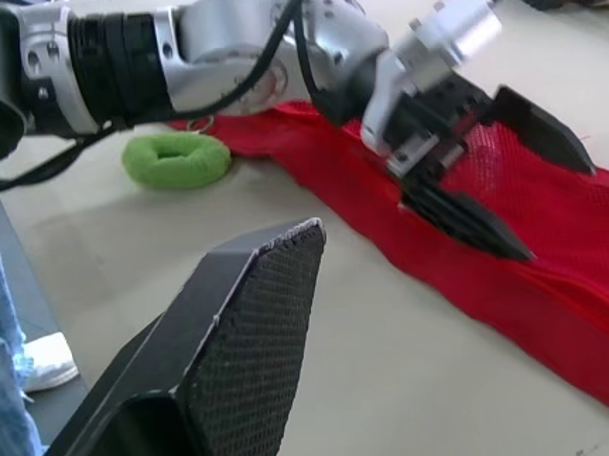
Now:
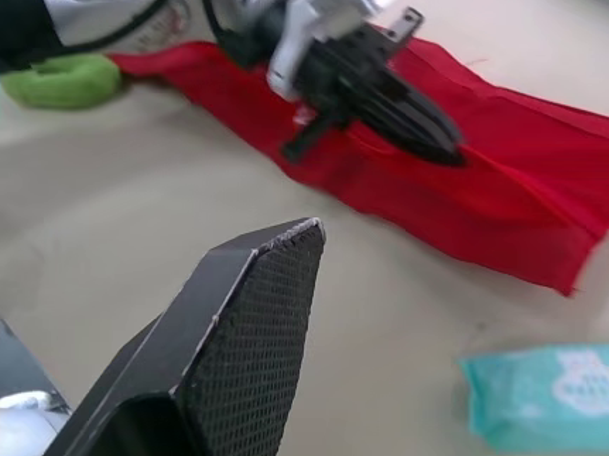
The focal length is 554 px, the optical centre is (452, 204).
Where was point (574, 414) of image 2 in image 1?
out of view
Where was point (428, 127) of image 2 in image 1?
moved
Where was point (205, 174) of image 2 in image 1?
hidden
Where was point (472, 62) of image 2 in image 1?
hidden
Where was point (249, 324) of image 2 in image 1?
on the gripper
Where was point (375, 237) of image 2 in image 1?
[469, 340]
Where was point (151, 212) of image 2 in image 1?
hidden
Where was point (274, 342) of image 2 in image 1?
on the gripper
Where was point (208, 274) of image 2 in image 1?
on the gripper
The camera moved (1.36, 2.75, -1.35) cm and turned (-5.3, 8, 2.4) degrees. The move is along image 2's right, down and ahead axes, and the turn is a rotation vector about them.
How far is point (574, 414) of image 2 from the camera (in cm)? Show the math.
Same point in image 1: out of view, so can't triangulate
Depth ≈ 23.2 cm
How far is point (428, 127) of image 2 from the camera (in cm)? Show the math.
Same point in image 1: it moved, so can't triangulate
Depth ≈ 31.4 cm
